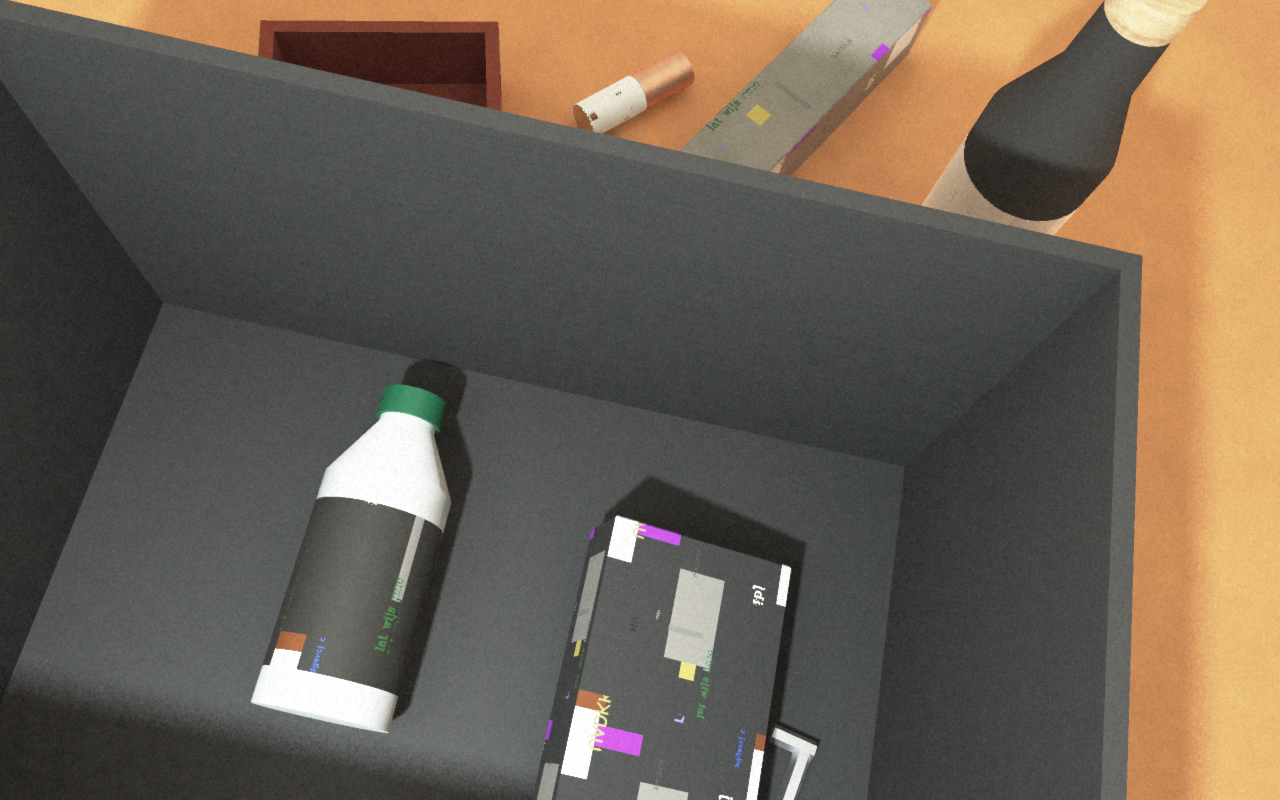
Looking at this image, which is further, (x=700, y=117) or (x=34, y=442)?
(x=700, y=117)

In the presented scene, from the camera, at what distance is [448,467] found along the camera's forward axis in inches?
20.79

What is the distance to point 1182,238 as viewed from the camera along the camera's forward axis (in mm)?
620

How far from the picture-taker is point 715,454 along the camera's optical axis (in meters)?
0.544

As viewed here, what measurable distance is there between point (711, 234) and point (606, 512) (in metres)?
0.192

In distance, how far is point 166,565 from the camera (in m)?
0.499

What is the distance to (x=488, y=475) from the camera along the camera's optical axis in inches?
20.81

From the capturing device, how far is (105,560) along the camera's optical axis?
0.497m

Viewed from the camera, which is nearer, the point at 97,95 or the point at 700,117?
the point at 97,95

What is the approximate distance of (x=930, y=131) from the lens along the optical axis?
63.0 centimetres

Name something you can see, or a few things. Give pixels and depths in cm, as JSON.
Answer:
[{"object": "battery", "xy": [634, 93], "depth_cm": 59.6}, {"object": "box", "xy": [812, 85], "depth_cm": 57.9}]

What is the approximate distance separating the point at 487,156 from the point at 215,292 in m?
0.221

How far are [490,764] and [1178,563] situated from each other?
357 millimetres

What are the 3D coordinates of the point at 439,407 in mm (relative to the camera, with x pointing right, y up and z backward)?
(-93, -3, -501)

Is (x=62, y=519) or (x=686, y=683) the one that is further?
(x=62, y=519)

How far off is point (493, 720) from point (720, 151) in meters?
0.303

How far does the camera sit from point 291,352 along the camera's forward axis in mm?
542

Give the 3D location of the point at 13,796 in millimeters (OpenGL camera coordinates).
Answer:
(-267, -169, -459)
